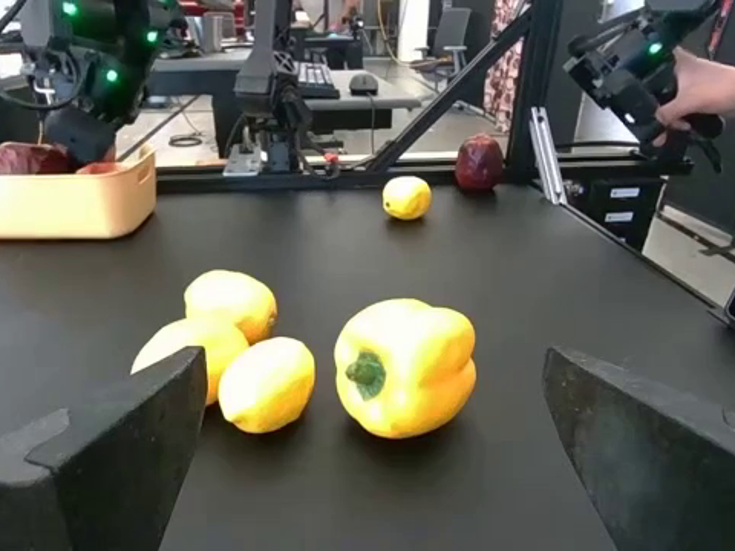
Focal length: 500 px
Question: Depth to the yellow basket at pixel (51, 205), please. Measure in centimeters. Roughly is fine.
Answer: 53

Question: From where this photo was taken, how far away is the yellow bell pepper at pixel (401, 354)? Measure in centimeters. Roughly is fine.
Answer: 28

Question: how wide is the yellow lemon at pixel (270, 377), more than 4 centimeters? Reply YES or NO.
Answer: YES.

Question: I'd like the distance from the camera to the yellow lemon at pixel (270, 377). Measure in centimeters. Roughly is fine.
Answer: 29

